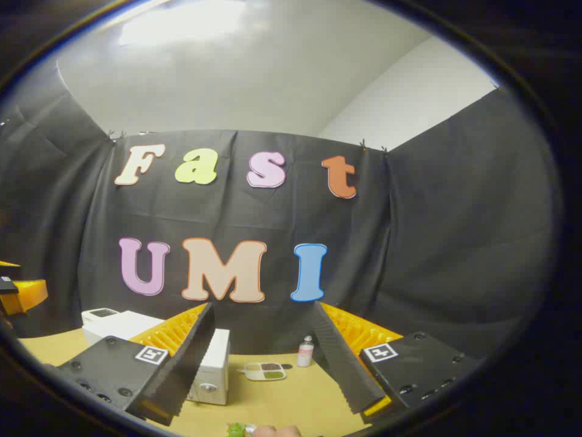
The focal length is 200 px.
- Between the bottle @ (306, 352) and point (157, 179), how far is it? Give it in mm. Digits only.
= 1160
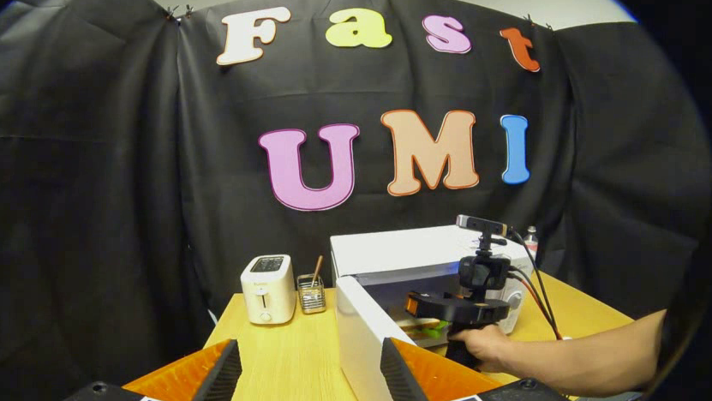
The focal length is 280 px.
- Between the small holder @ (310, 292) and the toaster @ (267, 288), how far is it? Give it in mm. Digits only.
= 144
